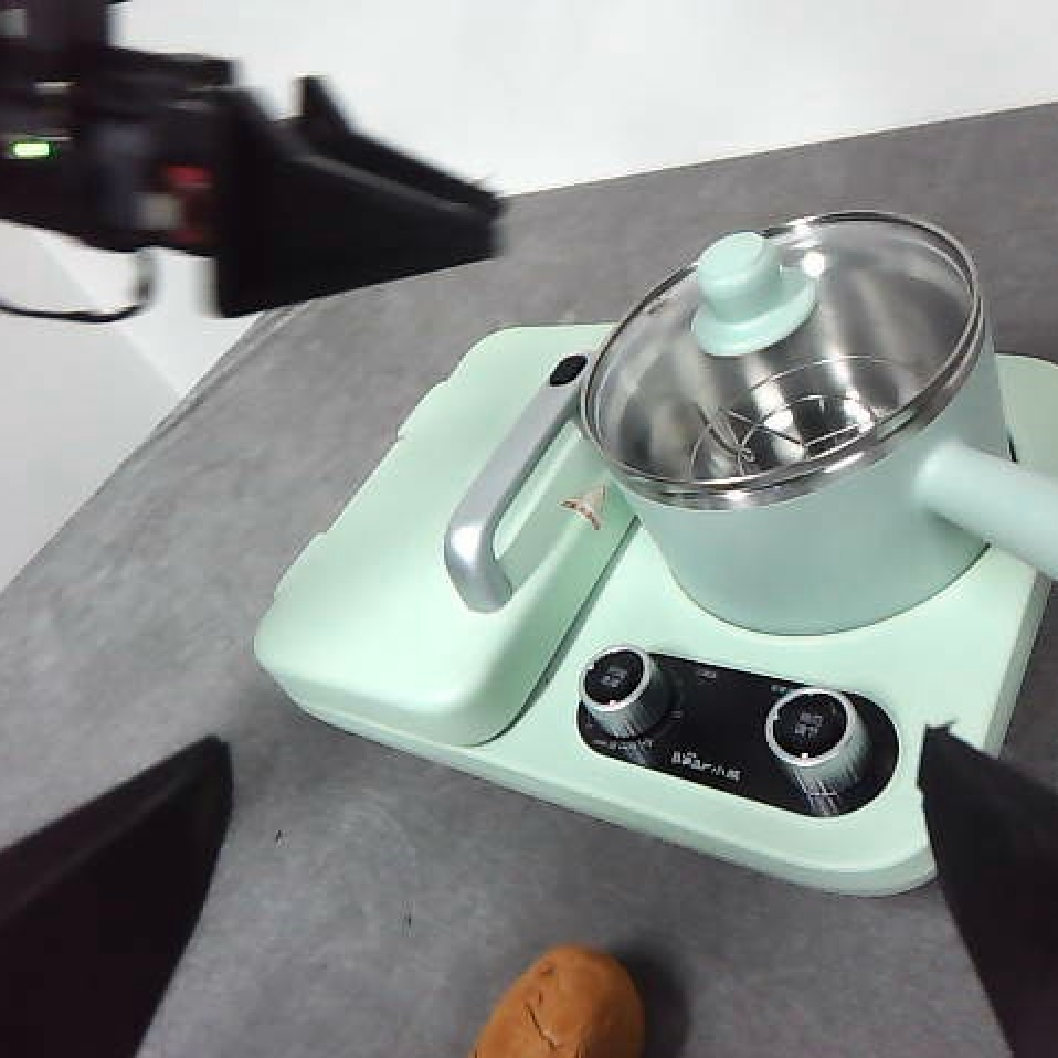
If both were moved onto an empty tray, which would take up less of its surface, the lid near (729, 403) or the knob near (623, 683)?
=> the knob
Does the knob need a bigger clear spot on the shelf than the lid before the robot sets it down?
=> no
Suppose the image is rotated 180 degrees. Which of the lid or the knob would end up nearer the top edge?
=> the knob
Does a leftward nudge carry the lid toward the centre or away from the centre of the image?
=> toward the centre
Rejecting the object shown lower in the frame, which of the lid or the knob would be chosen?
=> the lid
